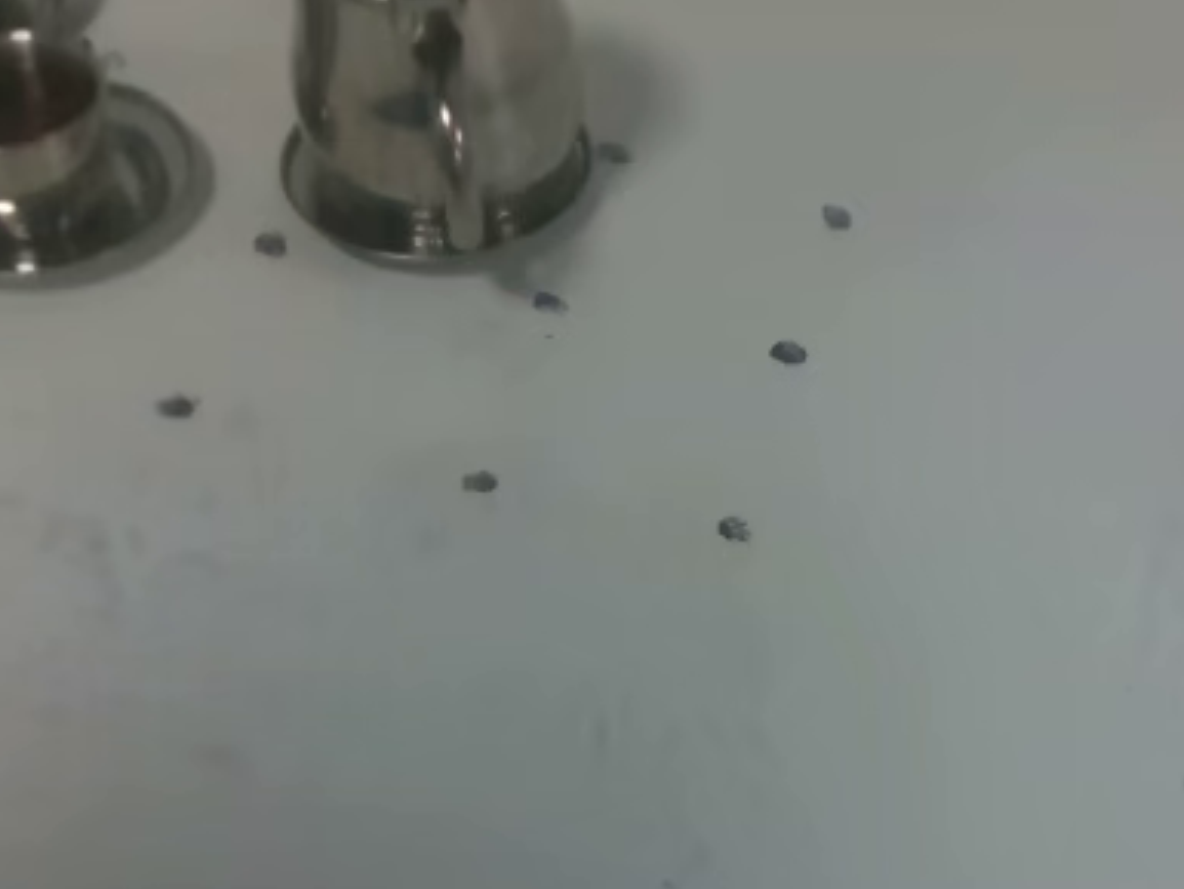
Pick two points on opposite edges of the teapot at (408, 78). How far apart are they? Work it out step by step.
Physical span ~ 8.5 cm
Edge pixels: (292, 80), (581, 77)
Span in the image = sqrt((581 - 292)**2 + (80 - 77)**2) = 289 px
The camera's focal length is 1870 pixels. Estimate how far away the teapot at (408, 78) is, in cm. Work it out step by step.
Distance from the camera = focal length * physical span / span in the image = 1870 * 8.5 / 289 = 55.0 cm
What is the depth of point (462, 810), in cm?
43.5
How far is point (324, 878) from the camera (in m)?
0.423
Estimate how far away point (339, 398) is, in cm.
51.9
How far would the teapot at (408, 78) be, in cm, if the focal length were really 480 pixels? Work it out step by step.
Distance from the camera = focal length * physical span / span in the image = 480 * 8.5 / 289 = 14.1 cm
